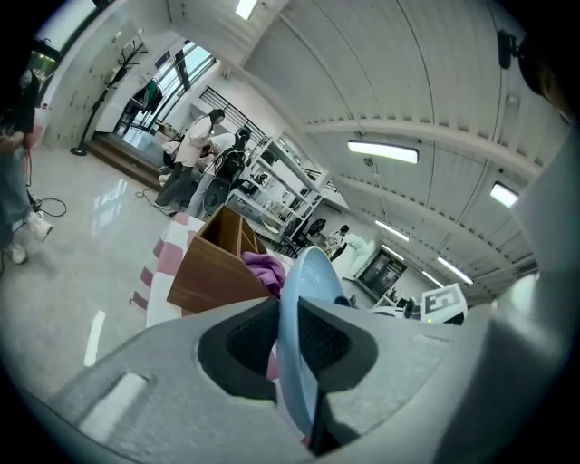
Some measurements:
| depth at pixel (388, 203) | 3.1 m. |
| pixel (287, 107) z distance from camera | 2.4 m. |
| pixel (359, 261) distance from lens | 5.0 m. |
| range to pixel (390, 311) | 0.2 m. |
| nearer to lens (pixel (409, 297) / pixel (394, 206)) | Pixel (394, 206). |
| viewer distance to pixel (180, 230) | 0.3 m. |
| straight-line distance pixel (180, 230) to pixel (409, 297) | 6.0 m. |
